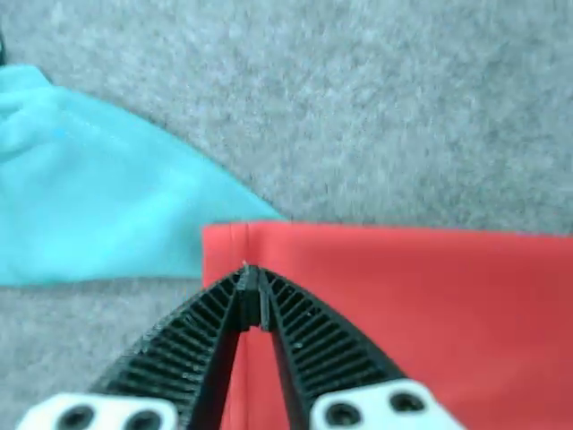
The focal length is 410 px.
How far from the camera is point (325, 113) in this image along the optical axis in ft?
0.57

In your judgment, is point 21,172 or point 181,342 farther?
point 21,172

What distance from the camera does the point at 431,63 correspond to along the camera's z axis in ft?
0.57

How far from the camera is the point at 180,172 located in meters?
0.17

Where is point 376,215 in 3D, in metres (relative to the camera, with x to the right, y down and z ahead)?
(0.042, 0.002, 0.172)

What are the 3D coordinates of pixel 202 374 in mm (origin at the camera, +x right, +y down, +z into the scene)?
(-15, 33, 84)

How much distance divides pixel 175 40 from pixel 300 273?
11.0 centimetres

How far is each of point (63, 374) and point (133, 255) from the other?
0.06 meters

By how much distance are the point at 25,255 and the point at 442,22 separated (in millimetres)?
194

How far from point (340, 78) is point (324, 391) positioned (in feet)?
0.43

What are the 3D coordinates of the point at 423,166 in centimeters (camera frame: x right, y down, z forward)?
(6.2, -1.9, 17.2)

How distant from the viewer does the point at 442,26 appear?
0.17 metres

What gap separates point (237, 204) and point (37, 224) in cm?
7.8

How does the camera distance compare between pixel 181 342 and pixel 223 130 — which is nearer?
pixel 181 342

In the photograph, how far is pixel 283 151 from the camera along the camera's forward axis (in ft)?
0.57

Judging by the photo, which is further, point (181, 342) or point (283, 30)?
point (283, 30)

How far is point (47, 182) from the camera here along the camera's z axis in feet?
0.54

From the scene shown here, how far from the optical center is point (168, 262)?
161 mm

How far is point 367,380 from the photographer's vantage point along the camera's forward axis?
8.3 cm

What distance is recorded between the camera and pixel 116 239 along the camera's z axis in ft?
0.52

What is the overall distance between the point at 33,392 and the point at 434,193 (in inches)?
7.44
